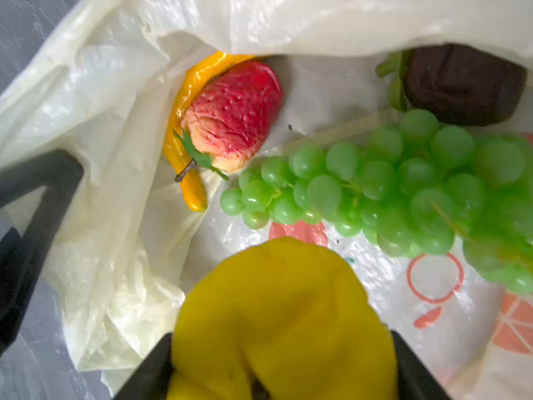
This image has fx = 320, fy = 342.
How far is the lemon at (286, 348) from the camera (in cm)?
7.5
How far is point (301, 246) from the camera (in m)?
0.083
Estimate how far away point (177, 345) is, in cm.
7.5
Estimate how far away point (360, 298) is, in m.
0.079
